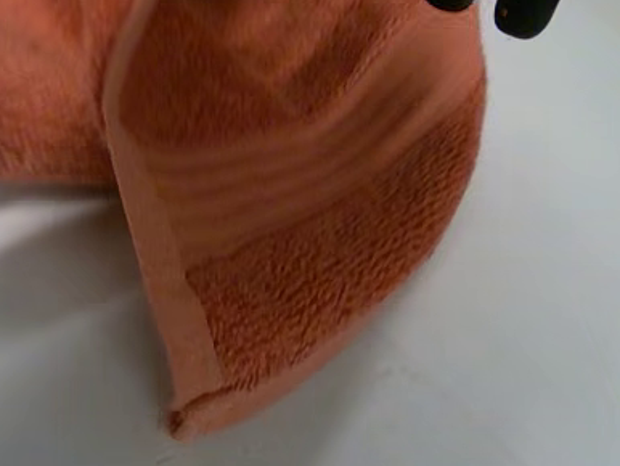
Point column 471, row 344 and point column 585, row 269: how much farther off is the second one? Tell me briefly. Roughly 1.8 inches.
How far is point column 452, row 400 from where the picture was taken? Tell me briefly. Maybe 7.0 inches.
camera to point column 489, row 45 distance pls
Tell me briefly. Approximately 12.8 inches.
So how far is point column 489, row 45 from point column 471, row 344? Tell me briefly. Somewhere around 7.4 inches.
